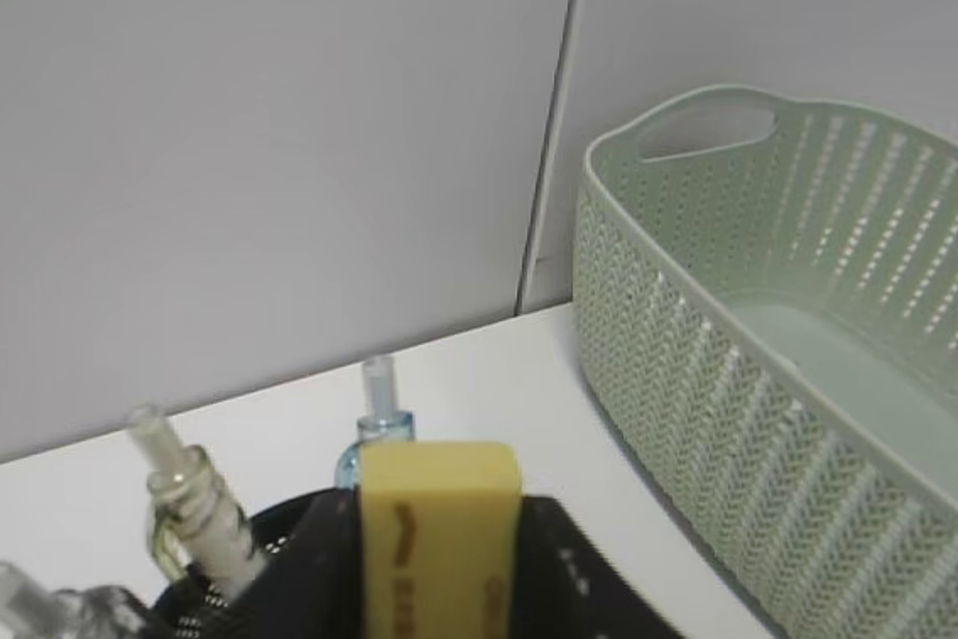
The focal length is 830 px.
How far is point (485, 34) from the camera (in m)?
0.278
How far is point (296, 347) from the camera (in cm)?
31.8
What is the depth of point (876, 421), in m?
0.322
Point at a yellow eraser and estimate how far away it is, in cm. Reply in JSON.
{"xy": [435, 557], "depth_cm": 10.7}
